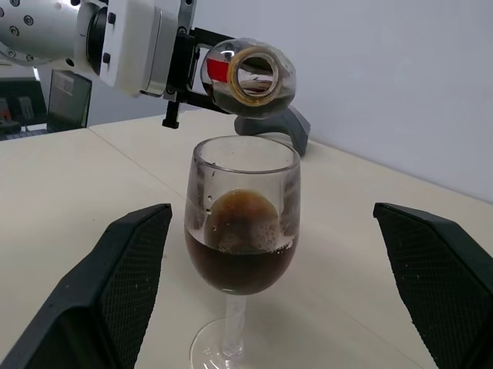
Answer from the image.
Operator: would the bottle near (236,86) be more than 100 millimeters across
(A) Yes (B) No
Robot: (B) No
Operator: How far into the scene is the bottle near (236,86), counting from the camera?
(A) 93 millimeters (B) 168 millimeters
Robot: (B) 168 millimeters
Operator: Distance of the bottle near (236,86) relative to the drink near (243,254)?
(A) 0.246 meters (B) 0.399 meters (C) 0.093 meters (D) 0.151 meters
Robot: (C) 0.093 meters
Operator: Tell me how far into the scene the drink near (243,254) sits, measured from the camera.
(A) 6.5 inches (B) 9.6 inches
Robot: (A) 6.5 inches
